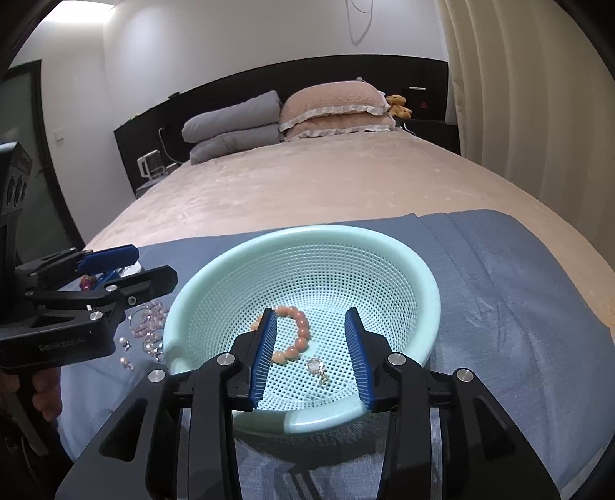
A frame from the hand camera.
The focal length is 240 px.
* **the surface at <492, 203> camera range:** 0.369 metres
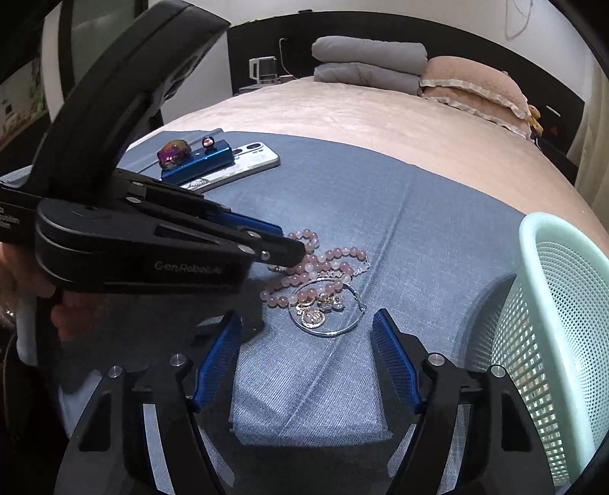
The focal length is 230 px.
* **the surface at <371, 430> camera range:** 0.086 metres
